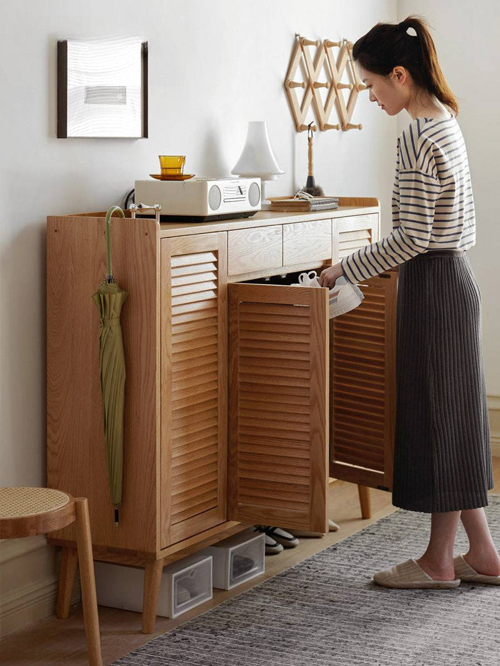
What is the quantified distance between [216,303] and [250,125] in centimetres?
90

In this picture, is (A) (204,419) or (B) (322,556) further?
(B) (322,556)

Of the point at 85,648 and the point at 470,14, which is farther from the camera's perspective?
the point at 470,14

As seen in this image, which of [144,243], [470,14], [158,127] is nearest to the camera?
[144,243]

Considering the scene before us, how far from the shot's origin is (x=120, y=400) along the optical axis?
2.36 metres

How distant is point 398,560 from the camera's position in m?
2.96

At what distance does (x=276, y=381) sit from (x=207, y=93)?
1.05m

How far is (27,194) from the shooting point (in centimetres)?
243

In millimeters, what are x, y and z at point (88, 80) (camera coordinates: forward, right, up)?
(2588, -421, 657)

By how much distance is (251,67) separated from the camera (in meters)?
3.36

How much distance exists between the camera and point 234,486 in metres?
2.66

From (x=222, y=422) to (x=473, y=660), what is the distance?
2.80 feet

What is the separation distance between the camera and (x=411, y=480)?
2.68 m

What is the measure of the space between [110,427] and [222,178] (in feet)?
3.13

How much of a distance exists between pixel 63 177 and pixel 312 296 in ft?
2.33

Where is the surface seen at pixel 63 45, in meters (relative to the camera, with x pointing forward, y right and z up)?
(2.50, -0.47, 0.72)

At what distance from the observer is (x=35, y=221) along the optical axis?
8.05 feet

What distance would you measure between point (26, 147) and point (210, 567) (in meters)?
1.19

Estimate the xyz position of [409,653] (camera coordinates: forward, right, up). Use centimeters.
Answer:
(232, 37, -75)

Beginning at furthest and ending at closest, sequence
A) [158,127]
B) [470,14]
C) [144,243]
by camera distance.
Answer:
[470,14], [158,127], [144,243]

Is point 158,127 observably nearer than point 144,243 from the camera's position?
No

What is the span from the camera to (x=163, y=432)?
238 cm

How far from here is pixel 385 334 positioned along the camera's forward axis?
3012 millimetres
